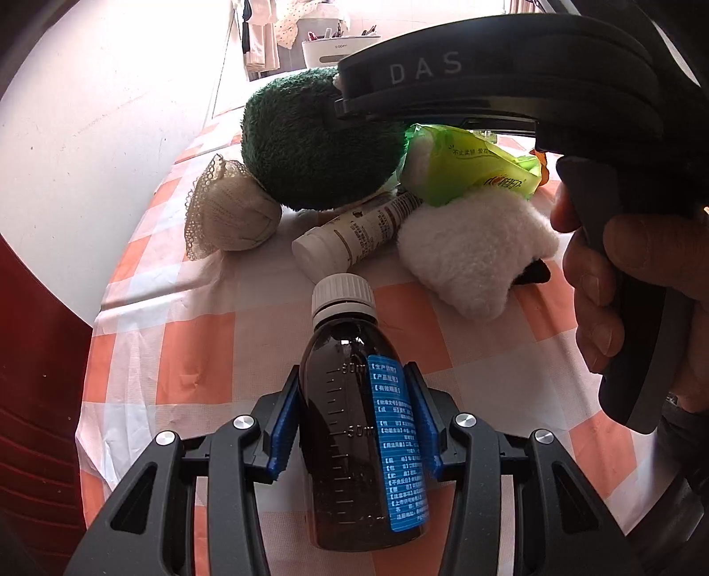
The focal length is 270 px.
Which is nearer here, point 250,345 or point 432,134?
point 432,134

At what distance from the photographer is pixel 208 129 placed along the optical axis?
37.2 centimetres

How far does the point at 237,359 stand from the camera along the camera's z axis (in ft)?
0.445

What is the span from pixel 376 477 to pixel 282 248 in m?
0.152

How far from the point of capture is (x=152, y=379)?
5.04 inches

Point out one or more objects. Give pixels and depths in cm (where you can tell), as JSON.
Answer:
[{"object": "white tube bottle", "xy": [350, 239], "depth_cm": 14.2}, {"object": "white fluffy toy", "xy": [474, 252], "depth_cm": 11.6}, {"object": "dark red door", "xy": [35, 354]}, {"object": "brown medicine bottle", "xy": [354, 442], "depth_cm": 7.7}, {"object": "lace-edged cloth ball", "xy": [235, 213]}, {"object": "orange-checked tablecloth", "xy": [199, 346], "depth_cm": 14.0}]

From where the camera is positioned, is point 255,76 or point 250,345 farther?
point 255,76

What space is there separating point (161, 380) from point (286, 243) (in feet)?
0.404

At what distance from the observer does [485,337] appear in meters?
0.135

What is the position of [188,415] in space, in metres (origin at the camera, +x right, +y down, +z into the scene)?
(-0.089, 0.061, 0.117)

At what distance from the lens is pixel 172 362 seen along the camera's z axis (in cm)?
13.5

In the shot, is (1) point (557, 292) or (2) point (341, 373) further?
(1) point (557, 292)

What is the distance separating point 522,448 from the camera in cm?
6.5

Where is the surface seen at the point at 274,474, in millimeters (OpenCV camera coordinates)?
(-22, 49, 63)

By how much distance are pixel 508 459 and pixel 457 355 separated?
2.86 inches

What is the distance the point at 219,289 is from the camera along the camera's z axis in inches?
6.39

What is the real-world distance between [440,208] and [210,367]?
0.496ft

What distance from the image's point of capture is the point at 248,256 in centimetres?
17.7
